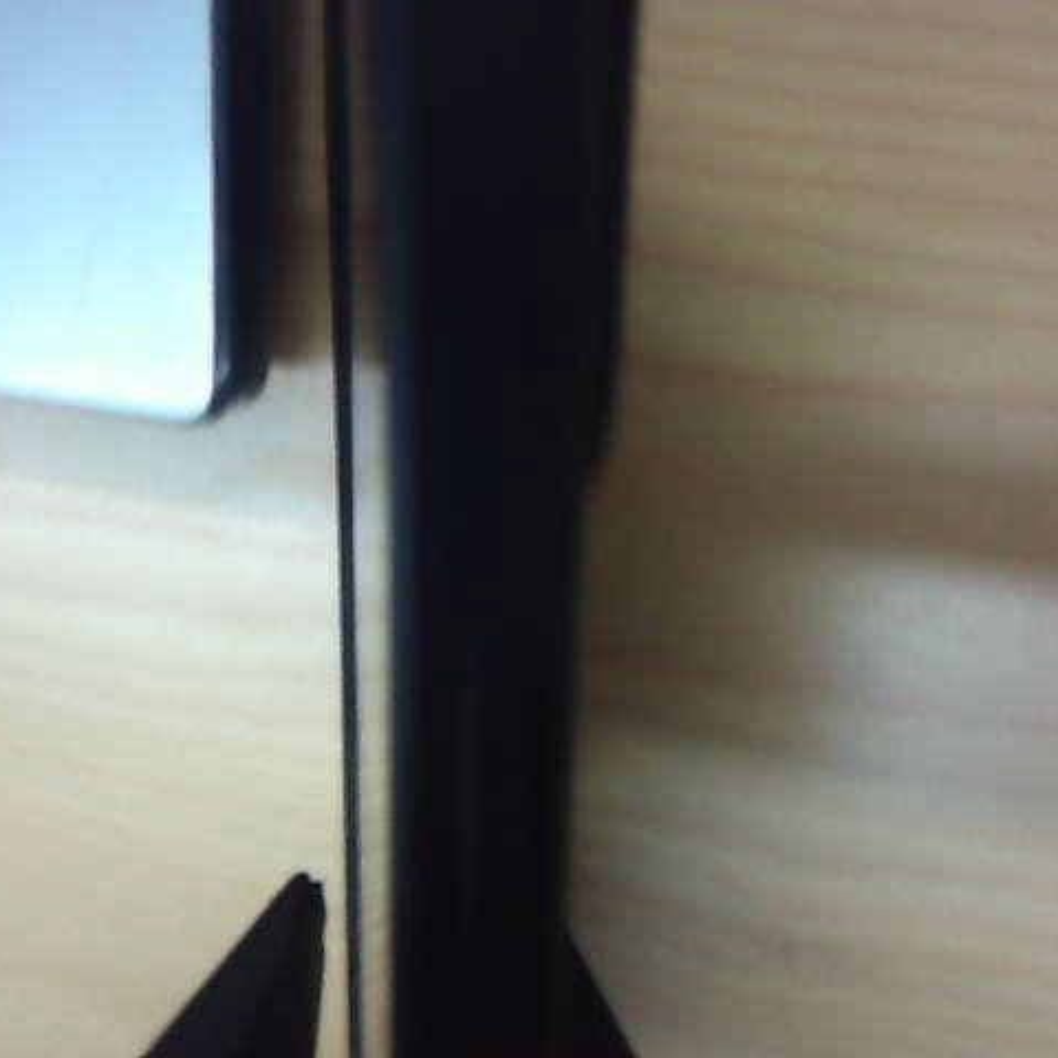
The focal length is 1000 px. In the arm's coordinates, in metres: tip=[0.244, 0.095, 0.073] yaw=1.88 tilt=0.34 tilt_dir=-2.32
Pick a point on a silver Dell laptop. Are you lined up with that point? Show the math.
Silver Dell laptop: pixel (40, 186)
Where the gripper would land: (509, 722)
Gap right in the picture ≈ -0.047 m
Gap up in the picture ≈ 0.067 m
Picture right, in the arm's axes = (cos(yaw), sin(yaw)) = (cos(1.88), sin(1.88)) = (-0.304, 0.953)
Picture up, in the arm's axes = (-sin(yaw), cos(yaw)) = (-0.953, -0.304)
Move = gap right × picture right + gap up × picture up = -0.047 × (-0.304, 0.953) + 0.067 × (-0.953, -0.304) = (-0.050, -0.065) m
New position = tip + move = (0.244, 0.095) + (-0.050, -0.065) = (0.194, 0.030) m
Distance to move = √((-0.050)² + (-0.065)²) = 0.082 m
Lined up (within 0.02 m)? 0.082 ≥ 0.02, so no
